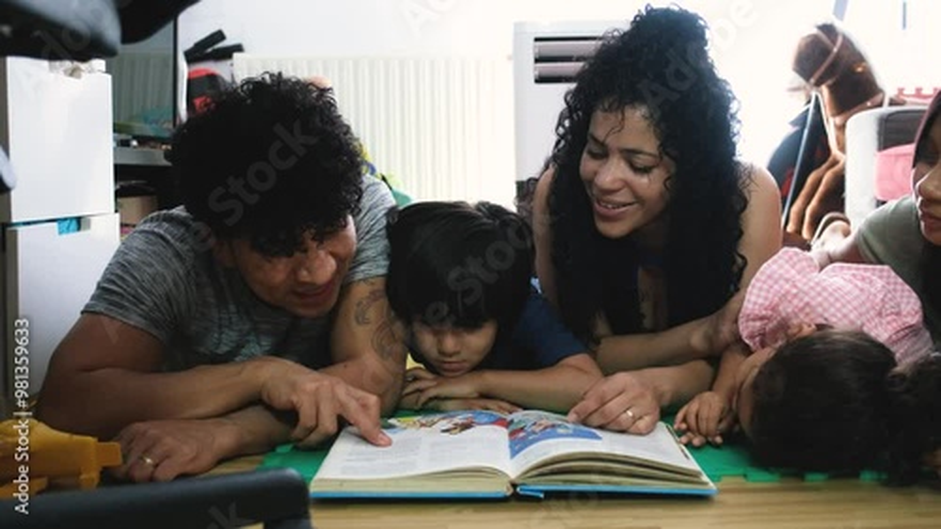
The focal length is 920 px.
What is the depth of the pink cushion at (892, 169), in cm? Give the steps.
Endpoints: (895, 146), (893, 200)
Real span ~ 11.5 cm
Span in pixels = sqrt((895 - 893)**2 + (200 - 146)**2) = 54 px
Depth = focal length * real span / span in pixels = 920 * 11.5 / 54 = 195.9 cm
